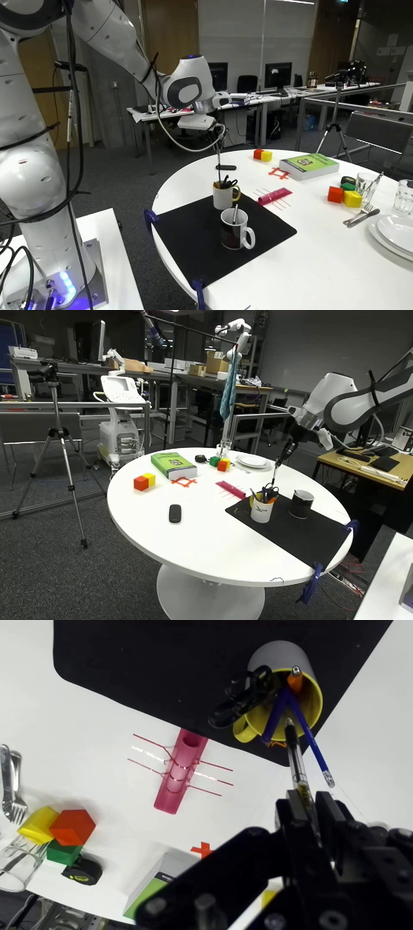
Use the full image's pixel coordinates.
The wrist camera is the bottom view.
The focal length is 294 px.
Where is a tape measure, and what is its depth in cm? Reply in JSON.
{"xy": [83, 871], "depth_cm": 65.9}
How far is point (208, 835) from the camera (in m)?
0.597
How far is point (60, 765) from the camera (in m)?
0.509
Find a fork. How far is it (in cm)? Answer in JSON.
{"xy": [19, 809], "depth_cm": 58.1}
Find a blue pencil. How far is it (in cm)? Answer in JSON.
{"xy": [309, 739], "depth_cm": 31.1}
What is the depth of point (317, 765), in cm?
47.0
